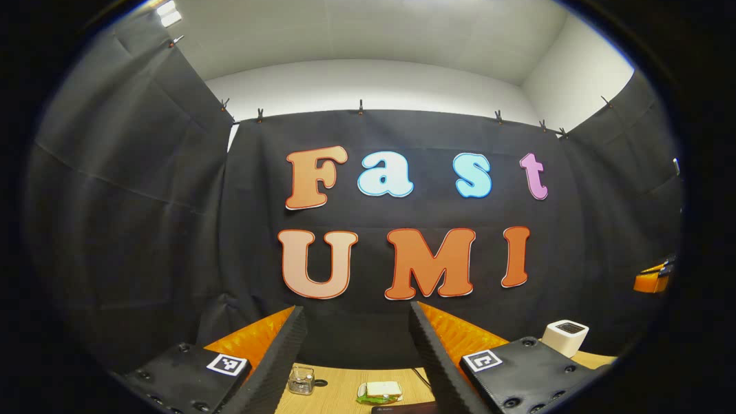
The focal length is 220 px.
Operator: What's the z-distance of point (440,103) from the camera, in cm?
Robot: approximately 198 cm
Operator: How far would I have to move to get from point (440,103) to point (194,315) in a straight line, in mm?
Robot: approximately 2612 mm
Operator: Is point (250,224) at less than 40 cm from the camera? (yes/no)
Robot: no
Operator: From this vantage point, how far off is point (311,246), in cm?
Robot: approximately 83 cm
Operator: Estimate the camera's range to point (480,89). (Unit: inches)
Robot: approximately 81 in
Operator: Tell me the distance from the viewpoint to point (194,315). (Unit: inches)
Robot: approximately 20 in
